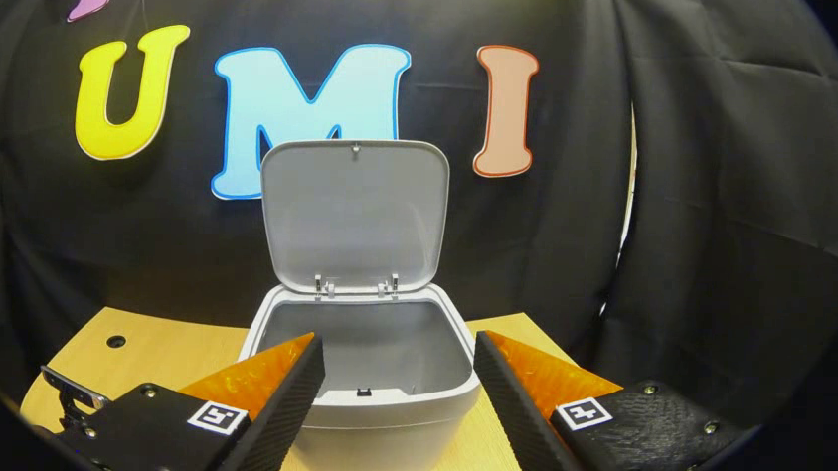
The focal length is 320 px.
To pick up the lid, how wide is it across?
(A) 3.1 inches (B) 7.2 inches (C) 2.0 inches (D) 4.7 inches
B

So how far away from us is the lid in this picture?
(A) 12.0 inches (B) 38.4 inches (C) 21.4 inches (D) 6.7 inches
A

